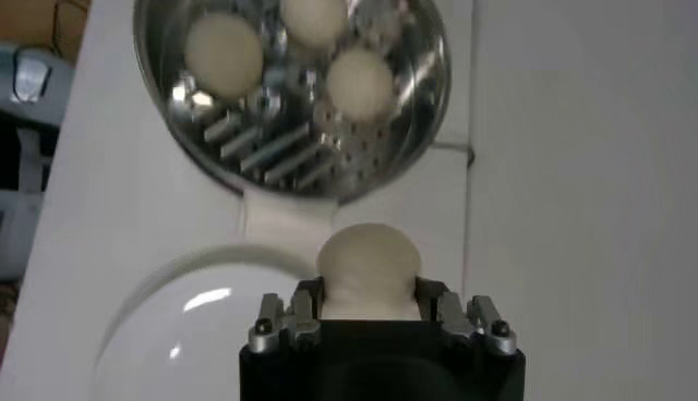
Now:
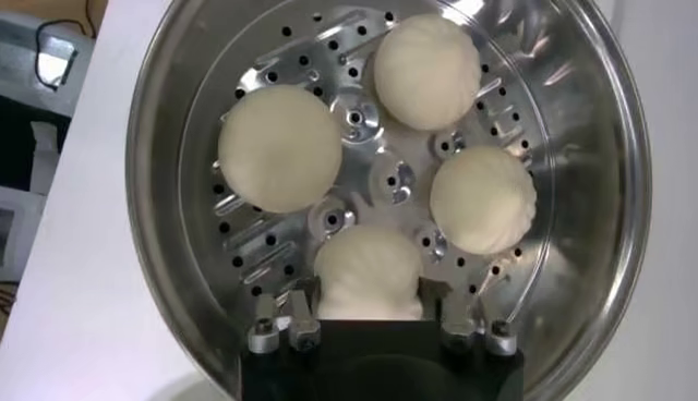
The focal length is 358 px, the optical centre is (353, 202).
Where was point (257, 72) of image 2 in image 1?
[202, 11]
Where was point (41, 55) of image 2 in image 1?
[18, 75]
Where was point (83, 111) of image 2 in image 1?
[79, 73]
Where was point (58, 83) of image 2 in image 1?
[35, 97]
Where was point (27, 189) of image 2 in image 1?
[16, 188]
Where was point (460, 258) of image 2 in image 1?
[351, 122]
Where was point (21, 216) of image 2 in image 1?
[11, 215]
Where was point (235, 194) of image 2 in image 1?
[195, 84]
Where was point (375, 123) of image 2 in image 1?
[282, 39]
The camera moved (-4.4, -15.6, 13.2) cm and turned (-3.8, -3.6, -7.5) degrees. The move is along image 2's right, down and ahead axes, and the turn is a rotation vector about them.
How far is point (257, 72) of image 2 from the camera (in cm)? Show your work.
Same point in image 1: (202, 11)
Lens distortion: small
Without the rotation = (202, 11) rotated by (3.8, 3.6, 7.5) degrees = (250, -33)
Shift in y = -33 − 72 = -105 px
Pixels from centre = -33 − 202 = -235 px
Depth = (focal length × move down − pixels from centre × move ahead) / shift = (358 × (-15.6) − (-235) × 13.2) / (-105) = (-5584.8 − (-3102)) / (-105) = -2482.8 / (-105) = 23.6 cm
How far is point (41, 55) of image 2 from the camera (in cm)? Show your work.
Same point in image 1: (18, 75)
Lens distortion: small
Without the rotation = (18, 75) rotated by (3.8, 3.6, 7.5) degrees = (69, 15)
Shift in y = 15 − 55 = -40 px
Pixels from centre = 15 − 202 = -187 px
Depth = (focal length × move down − pixels from centre × move ahead) / shift = (358 × (-15.6) − (-187) × 13.2) / (-40) = (-5584.8 − (-2468.4)) / (-40) = -3116.4 / (-40) = 77.9 cm
